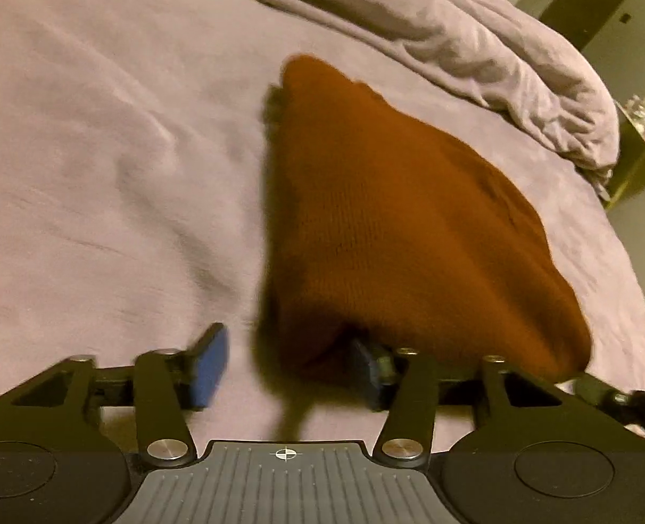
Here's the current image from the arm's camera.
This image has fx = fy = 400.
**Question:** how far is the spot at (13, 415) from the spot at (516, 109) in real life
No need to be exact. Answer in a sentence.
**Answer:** The spot at (13, 415) lies at a distance from the spot at (516, 109) of about 74 centimeters.

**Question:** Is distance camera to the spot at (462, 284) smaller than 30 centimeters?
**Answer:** yes

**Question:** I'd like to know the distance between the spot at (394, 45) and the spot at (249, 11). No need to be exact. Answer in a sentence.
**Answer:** The spot at (394, 45) and the spot at (249, 11) sit about 22 centimeters from each other.

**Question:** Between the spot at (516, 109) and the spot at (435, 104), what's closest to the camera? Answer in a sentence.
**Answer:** For the spot at (516, 109) versus the spot at (435, 104), closer to the camera is the spot at (435, 104).

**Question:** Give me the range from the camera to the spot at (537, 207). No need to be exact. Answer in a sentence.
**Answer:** Relative to the camera, the spot at (537, 207) sits at a depth of 46 centimeters.

